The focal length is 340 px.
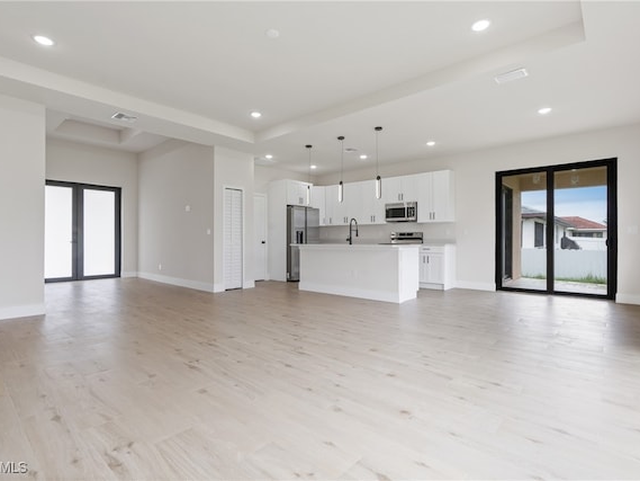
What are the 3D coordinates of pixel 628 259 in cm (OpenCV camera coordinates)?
(480, 30, 552)

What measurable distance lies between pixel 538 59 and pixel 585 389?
3009 millimetres

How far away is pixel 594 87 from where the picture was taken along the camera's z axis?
4144mm

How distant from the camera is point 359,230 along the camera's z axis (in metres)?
8.83

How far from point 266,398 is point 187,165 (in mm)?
6177

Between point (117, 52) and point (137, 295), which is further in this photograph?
point (137, 295)

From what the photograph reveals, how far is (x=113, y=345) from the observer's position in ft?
10.7

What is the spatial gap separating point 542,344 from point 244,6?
4091mm

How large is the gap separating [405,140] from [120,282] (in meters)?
6.90

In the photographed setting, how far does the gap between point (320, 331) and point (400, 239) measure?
15.6 feet

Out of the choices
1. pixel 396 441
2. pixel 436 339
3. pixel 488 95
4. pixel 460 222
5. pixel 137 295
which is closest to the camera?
pixel 396 441

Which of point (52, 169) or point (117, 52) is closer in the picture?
point (117, 52)

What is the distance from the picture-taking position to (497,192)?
22.2 ft

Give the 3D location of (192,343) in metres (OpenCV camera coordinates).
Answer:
(-1.26, 1.01, 3.36)

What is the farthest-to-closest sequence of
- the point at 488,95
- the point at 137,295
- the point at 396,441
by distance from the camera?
the point at 137,295 > the point at 488,95 > the point at 396,441

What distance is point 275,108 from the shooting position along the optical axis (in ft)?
16.9

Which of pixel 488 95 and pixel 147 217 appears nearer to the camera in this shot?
pixel 488 95

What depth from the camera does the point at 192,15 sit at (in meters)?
2.98

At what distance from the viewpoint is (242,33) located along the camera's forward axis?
128 inches

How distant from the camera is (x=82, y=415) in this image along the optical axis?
195 cm

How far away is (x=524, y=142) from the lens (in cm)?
645

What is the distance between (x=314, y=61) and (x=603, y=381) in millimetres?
3835

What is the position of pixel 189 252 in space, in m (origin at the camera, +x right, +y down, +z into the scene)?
(-2.74, 0.26, 7.13)
